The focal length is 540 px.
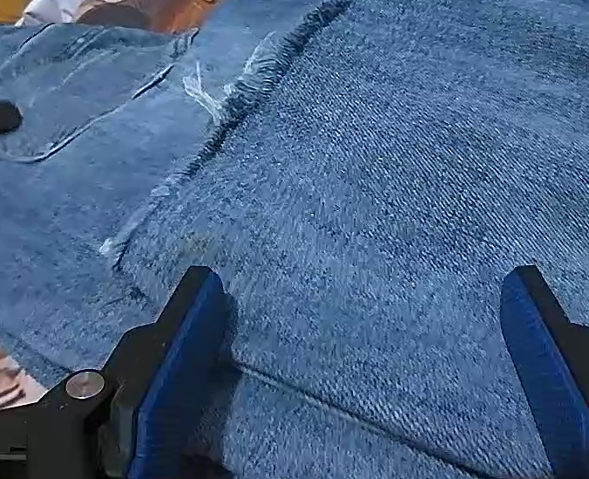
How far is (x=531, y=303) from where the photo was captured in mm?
97

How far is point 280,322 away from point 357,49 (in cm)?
8.7

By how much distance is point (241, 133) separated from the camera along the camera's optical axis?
0.158m

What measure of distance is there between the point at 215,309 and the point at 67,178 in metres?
0.111

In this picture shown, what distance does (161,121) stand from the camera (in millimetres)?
190

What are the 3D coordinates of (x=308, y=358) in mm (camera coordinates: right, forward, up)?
(3, 119, -27)

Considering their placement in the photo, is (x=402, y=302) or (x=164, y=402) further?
(x=402, y=302)

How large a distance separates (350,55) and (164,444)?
0.123 m

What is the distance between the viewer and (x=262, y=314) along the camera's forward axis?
12.8cm

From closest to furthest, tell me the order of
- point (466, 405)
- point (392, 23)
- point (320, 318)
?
point (466, 405), point (320, 318), point (392, 23)

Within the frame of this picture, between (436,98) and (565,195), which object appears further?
(436,98)

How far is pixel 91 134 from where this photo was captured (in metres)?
0.206

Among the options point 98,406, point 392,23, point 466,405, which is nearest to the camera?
point 98,406

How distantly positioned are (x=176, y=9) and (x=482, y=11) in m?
0.308

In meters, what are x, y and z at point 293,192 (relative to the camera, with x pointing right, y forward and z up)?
(0.000, 0.143, 0.012)

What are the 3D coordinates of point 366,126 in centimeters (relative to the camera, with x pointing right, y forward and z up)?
(2.0, 14.4, 3.1)

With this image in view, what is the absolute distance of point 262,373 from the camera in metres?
0.121

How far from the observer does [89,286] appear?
0.152 metres

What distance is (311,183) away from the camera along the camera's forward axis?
143mm

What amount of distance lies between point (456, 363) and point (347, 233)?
0.043 m

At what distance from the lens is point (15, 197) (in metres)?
0.199

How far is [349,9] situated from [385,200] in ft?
0.240
